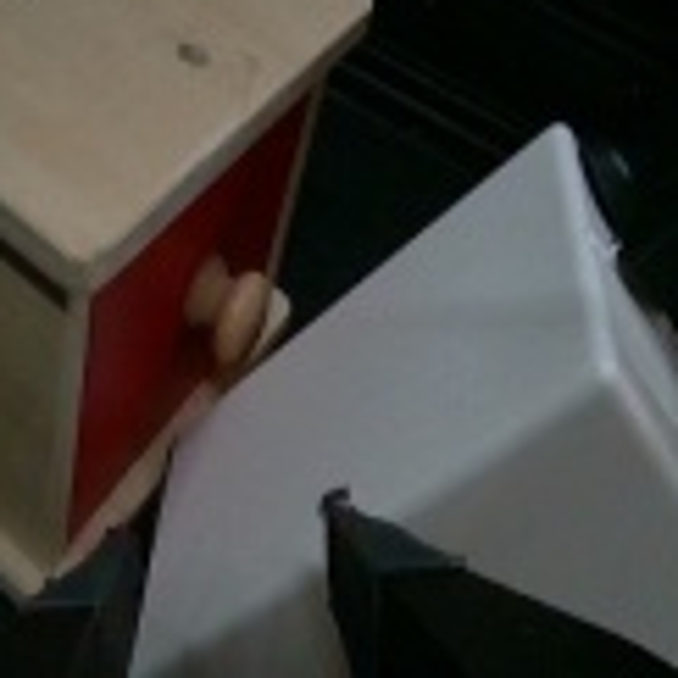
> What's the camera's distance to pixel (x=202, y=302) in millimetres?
271 mm
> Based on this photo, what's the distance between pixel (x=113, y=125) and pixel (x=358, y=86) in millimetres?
277 mm
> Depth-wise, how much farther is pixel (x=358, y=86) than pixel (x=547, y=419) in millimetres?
306 mm
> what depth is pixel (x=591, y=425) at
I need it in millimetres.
175 mm
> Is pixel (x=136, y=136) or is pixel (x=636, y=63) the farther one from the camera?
Pixel (x=636, y=63)
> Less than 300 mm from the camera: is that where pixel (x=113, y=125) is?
Yes
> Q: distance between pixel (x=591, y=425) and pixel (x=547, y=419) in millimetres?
8 mm
